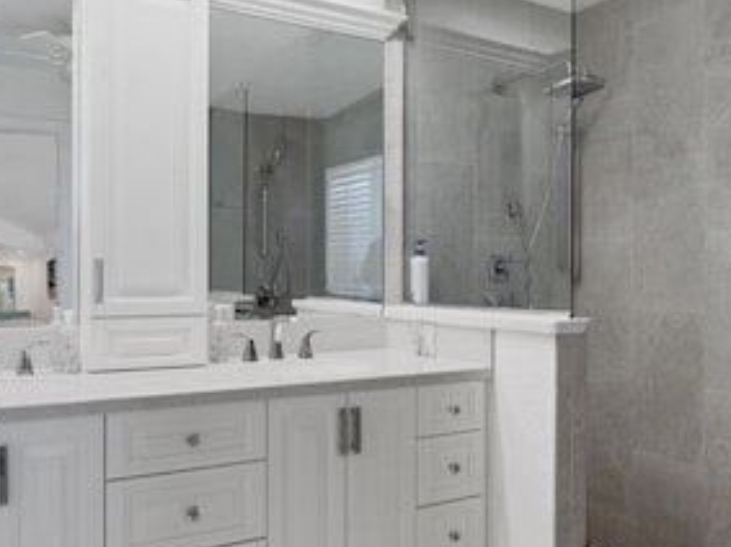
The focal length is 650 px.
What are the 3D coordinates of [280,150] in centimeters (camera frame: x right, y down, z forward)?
(-35, -49, 252)

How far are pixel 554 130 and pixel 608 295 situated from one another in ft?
3.93

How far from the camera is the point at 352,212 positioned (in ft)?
9.04

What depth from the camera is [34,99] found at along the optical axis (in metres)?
2.00

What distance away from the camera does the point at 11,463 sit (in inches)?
58.1

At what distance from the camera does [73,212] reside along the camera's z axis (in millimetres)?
2050

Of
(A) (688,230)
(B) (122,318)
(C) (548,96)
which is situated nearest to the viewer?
(B) (122,318)

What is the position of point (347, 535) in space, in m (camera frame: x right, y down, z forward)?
(-0.07, 0.78, 2.00)

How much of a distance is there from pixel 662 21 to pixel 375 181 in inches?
60.8

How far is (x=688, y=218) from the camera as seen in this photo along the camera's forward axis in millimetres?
3008

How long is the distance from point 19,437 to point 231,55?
1531 millimetres

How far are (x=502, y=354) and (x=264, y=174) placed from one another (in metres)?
1.09

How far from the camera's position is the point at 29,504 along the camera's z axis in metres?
1.50

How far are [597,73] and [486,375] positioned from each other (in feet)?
6.21

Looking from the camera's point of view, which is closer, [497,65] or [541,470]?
[541,470]

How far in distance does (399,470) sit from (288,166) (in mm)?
1216

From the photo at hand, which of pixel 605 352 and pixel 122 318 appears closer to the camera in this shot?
pixel 122 318

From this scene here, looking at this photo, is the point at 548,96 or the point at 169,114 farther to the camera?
the point at 548,96

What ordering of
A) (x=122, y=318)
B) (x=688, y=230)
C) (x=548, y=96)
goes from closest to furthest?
(x=122, y=318)
(x=548, y=96)
(x=688, y=230)

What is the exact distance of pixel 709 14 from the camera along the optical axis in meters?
2.91

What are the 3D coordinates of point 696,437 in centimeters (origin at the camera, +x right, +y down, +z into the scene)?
(138, 69, 298)

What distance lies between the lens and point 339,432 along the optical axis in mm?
1979

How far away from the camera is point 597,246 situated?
3425 mm
